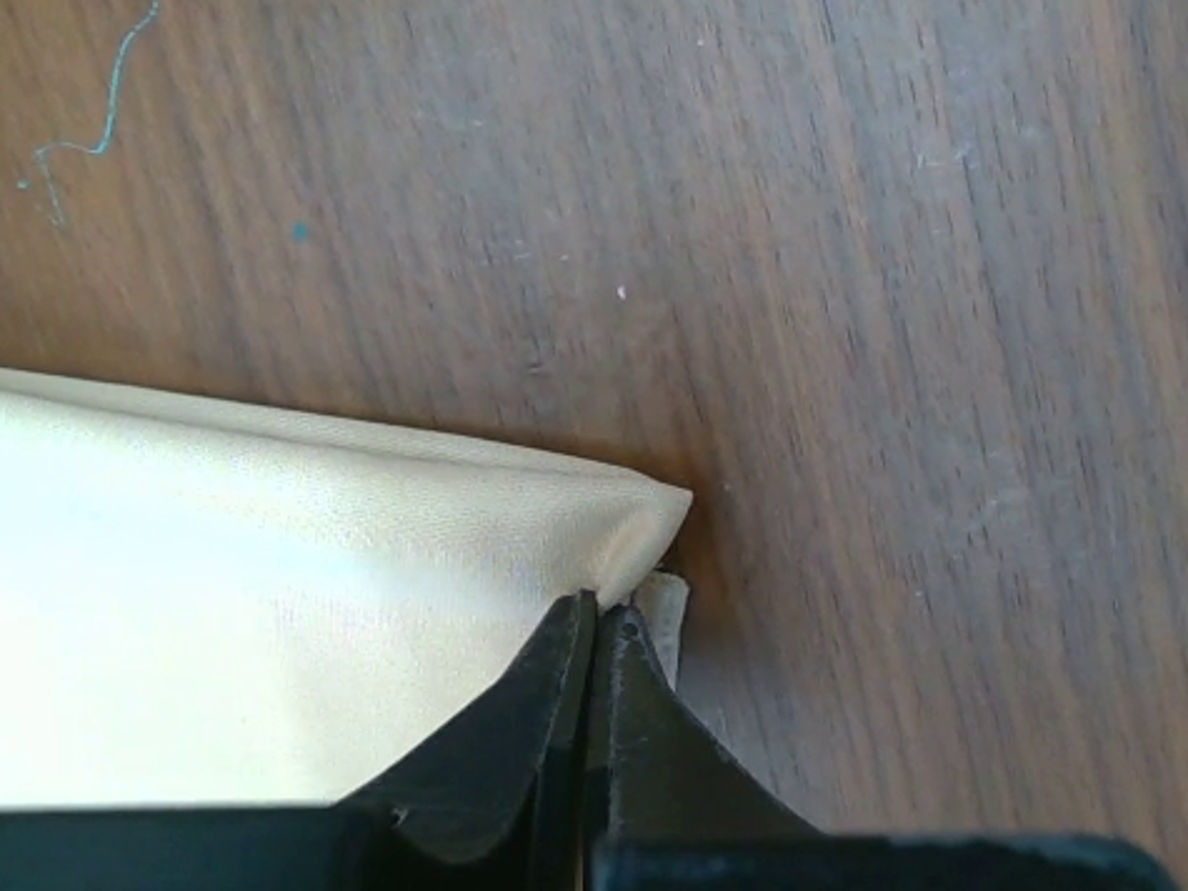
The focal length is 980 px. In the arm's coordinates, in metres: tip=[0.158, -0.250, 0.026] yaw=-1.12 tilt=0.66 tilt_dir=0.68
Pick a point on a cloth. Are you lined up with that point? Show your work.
Cloth: at (118, 594)
Spot straight below the gripper: (618, 593)
Error right in the image ≈ -0.085 m
Error up in the image ≈ -0.002 m
Image right, in the arm's axes = (cos(yaw), sin(yaw)) = (cos(-1.12), sin(-1.12)) = (0.436, -0.900)
Image up, in the arm's axes = (-sin(yaw), cos(yaw)) = (0.900, 0.436)
Move = error right × image right + error up × image up = -0.085 × (0.436, -0.900) + (-0.002) × (0.900, 0.436) = (-0.039, 0.076) m
New position = tip + move = (0.158, -0.250) + (-0.039, 0.076) = (0.119, -0.174) m
Length of the move = √((-0.039)² + 0.076²) = 0.085 m
Lined up (within 0.02 m)? 0.085 ≥ 0.02, so no
